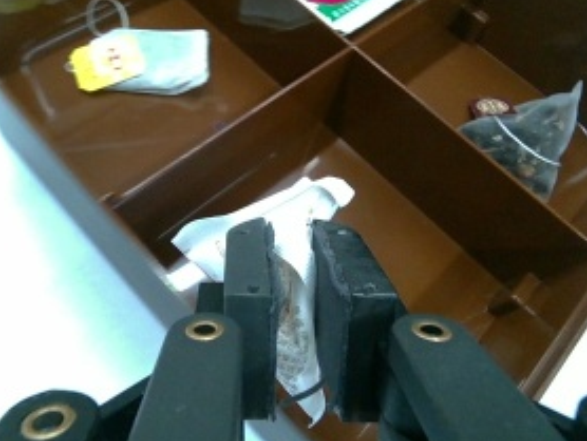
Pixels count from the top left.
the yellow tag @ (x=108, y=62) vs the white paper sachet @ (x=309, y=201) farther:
The yellow tag
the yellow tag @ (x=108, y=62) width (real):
3 cm
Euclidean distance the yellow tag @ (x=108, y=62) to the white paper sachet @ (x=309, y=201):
16 cm
